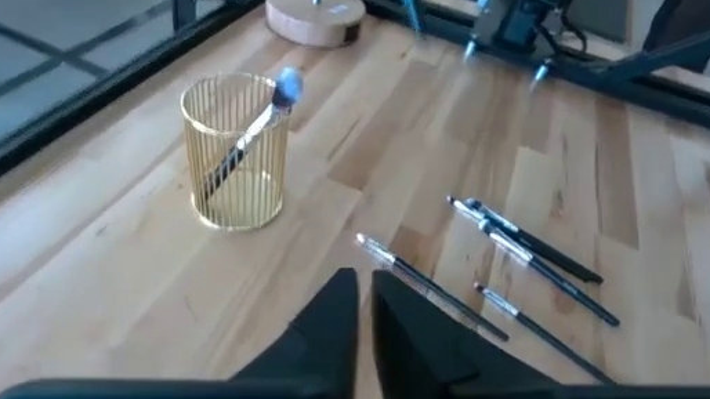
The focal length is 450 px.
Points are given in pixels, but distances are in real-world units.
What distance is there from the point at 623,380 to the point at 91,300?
1.294ft

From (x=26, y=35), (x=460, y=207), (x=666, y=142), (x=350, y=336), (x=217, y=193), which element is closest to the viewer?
(x=350, y=336)

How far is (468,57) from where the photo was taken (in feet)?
2.20

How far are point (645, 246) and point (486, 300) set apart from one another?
20.0 cm

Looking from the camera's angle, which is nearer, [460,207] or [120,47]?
[460,207]

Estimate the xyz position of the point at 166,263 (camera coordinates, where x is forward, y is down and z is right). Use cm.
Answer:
(33.3, 4.9, -14.5)

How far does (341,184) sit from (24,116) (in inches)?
64.58

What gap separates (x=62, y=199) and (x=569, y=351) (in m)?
0.42

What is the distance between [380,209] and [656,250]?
0.911 ft

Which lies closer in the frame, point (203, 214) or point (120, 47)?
point (203, 214)

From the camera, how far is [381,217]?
0.41 m

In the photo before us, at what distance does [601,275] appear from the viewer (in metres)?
0.41

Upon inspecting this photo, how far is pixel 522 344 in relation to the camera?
0.34 metres

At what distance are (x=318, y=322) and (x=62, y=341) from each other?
285mm

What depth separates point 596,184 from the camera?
0.51m

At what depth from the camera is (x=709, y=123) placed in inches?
25.45

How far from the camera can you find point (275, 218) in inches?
15.21

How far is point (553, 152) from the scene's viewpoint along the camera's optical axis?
536 mm

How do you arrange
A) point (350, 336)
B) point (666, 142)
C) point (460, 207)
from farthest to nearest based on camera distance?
point (666, 142) → point (460, 207) → point (350, 336)

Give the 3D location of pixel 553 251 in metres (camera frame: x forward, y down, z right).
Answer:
(0.414, 0.048, 0.179)

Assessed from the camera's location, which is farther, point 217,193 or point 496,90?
point 496,90

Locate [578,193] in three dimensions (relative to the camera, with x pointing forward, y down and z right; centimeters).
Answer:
(48.9, -0.5, 23.7)

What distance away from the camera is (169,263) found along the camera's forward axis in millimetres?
334
